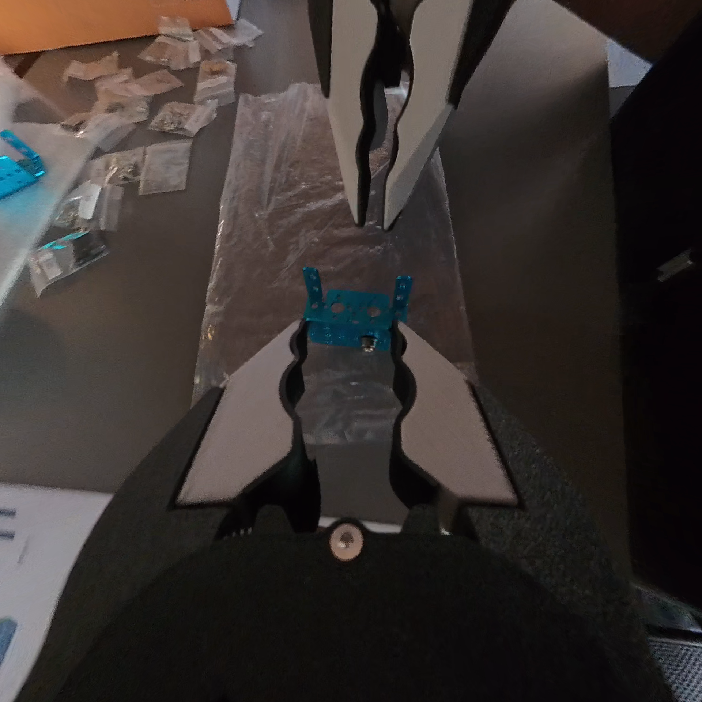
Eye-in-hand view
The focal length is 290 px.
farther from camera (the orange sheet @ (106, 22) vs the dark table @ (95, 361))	The orange sheet.
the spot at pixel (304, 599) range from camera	4.5 cm.
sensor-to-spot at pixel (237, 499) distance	6.2 cm.
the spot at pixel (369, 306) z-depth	16.4 cm.
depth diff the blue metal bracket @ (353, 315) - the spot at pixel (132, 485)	9.5 cm.
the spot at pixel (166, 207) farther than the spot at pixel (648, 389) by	8.8 cm.
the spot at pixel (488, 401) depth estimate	8.7 cm.
